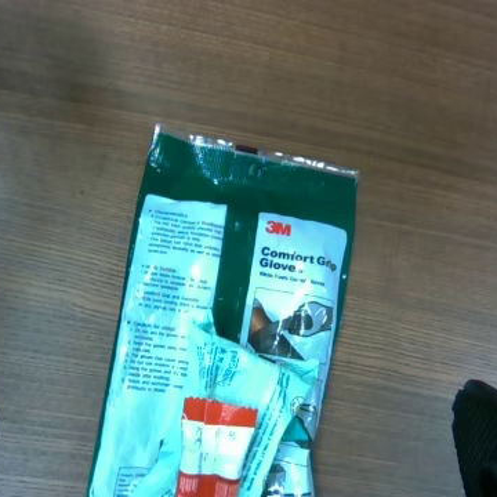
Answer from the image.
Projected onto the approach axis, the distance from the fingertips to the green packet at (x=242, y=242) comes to 17.7 centimetres.
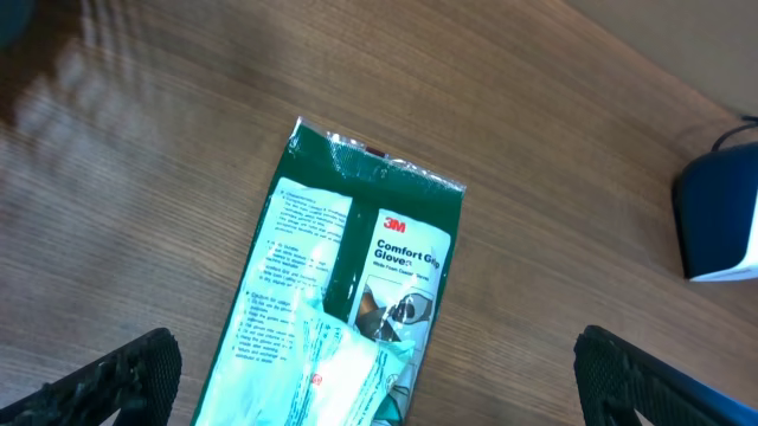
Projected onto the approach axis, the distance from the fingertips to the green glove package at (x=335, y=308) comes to 12.2 centimetres.
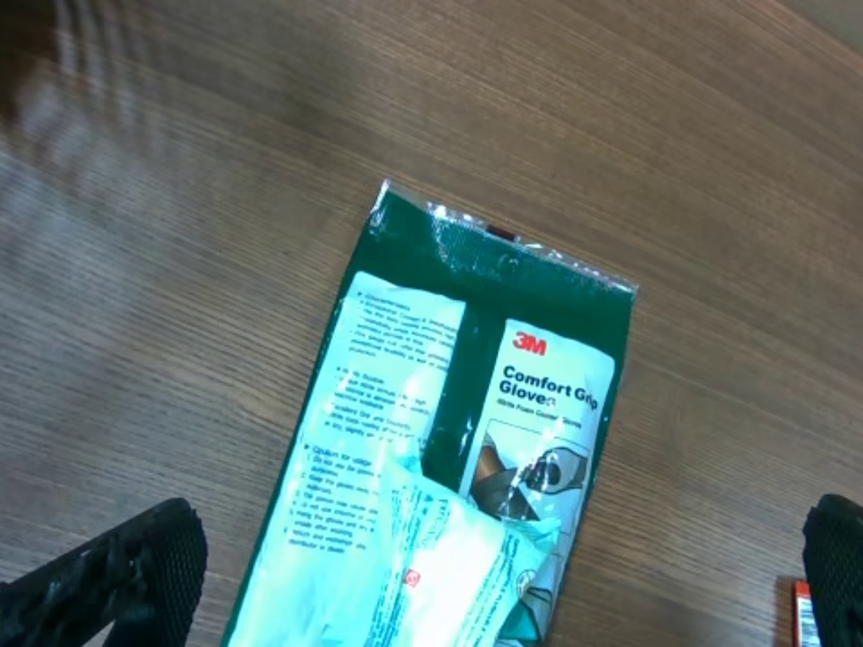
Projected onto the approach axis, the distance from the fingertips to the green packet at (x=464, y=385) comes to 14.8 centimetres.
